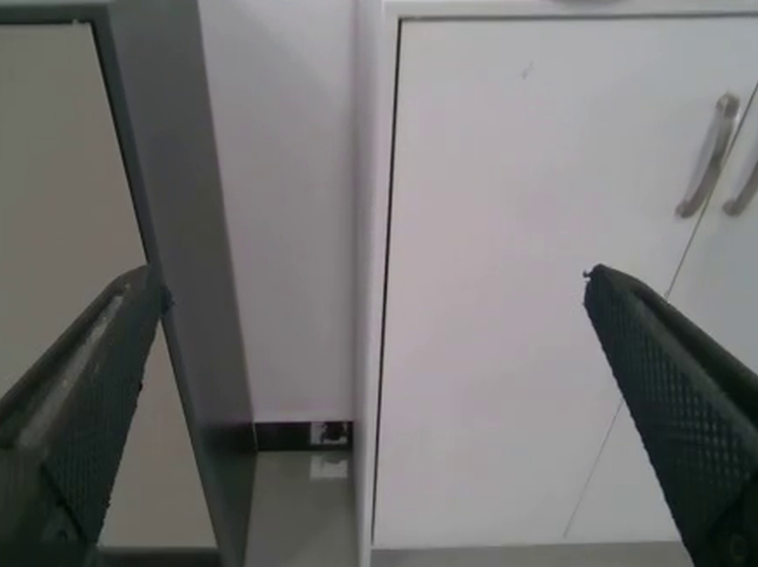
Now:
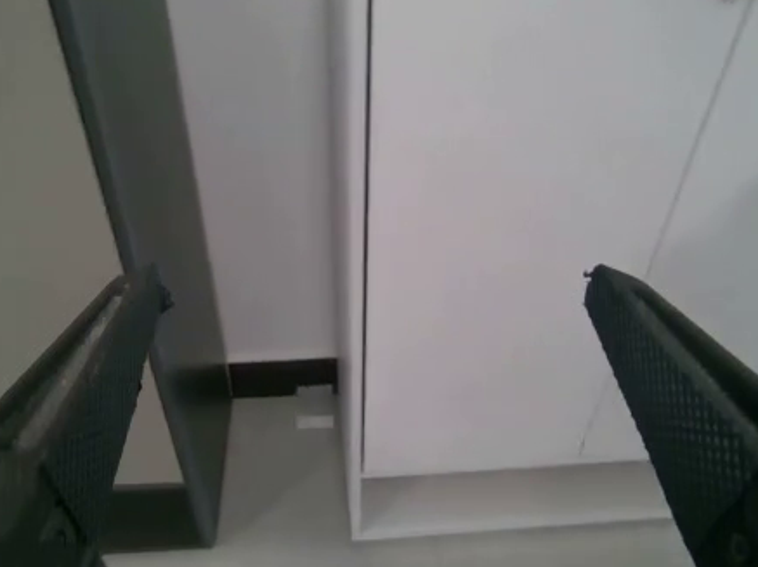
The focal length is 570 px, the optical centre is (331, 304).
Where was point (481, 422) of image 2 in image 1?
[473, 507]
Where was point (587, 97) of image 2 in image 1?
[562, 286]
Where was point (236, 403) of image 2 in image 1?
[260, 455]
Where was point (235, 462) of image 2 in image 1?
[258, 513]
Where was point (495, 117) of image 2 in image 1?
[486, 298]
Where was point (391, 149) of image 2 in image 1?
[400, 320]
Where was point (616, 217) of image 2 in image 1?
[588, 365]
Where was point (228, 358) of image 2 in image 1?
[254, 417]
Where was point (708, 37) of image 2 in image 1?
[662, 246]
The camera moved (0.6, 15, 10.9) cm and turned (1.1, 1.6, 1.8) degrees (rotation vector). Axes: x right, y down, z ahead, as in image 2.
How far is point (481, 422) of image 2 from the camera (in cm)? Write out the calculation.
In image 1: (473, 507)
Lens distortion: small
Corrected for the turn = (473, 507) rotated by (-1.1, -1.6, -1.8) degrees = (464, 514)
Shift in y = 514 - 422 = 92 px
Pixels from centre = 514 - 304 = 210 px
Depth = (focal length * move down - pixels from centre * move ahead) / shift = (570 * 15 - 210 * 10.9) / 92 = (8550 - 2289) / 92 = 6261 / 92 = 68.1 cm
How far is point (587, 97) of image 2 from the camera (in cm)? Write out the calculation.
In image 1: (562, 286)
Lens distortion: small
Corrected for the turn = (562, 286) rotated by (-1.1, -1.6, -1.8) degrees = (543, 290)
Shift in y = 290 - 97 = 193 px
Pixels from centre = 290 - 304 = -14 px
Depth = (focal length * move down - pixels from centre * move ahead) / shift = (570 * 15 - (-14) * 10.9) / 193 = (8550 - (-152.6)) / 193 = 8702.6 / 193 = 45.1 cm
